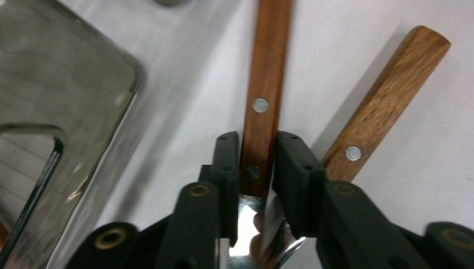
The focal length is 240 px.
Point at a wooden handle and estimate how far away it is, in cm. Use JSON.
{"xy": [422, 50], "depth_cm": 9.7}
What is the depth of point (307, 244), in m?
0.100
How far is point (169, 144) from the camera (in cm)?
11.2
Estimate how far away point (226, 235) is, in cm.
7.0
